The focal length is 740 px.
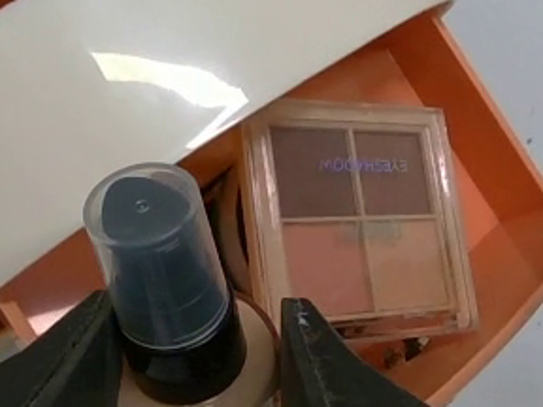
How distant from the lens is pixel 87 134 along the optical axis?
17.0 centimetres

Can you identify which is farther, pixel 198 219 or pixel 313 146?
pixel 313 146

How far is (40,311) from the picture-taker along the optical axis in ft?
0.695

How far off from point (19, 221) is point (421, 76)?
0.581 feet

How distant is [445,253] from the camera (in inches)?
8.65

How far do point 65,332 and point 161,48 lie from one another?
8.2 centimetres

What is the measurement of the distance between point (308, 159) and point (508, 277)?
0.268ft

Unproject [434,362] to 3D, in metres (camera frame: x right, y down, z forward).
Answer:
(0.045, 0.044, 0.207)

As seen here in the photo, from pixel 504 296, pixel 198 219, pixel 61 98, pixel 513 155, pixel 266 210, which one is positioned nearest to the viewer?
pixel 198 219

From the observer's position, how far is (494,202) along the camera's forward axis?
295 mm

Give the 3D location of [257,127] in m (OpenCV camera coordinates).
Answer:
(-0.004, -0.020, 0.200)

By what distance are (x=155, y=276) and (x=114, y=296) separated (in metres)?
0.012

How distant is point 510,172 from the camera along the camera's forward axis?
28.5 cm

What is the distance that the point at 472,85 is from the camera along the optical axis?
27.9 centimetres

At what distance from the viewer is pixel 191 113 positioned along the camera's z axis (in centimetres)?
17.3

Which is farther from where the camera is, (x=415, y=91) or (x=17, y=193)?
(x=415, y=91)

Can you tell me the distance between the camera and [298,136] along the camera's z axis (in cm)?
20.6

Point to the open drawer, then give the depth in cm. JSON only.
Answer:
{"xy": [525, 264], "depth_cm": 24.1}

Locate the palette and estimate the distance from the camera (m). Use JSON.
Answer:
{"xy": [359, 221], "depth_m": 0.208}
